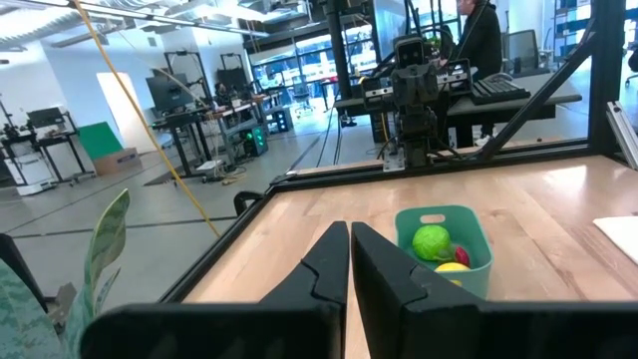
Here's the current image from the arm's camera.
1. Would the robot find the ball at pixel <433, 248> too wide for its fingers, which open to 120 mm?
Nope.
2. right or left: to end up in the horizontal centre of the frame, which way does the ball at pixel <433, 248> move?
left
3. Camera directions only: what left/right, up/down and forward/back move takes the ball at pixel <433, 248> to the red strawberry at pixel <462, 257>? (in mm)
right: 29, down: 7, back: 18
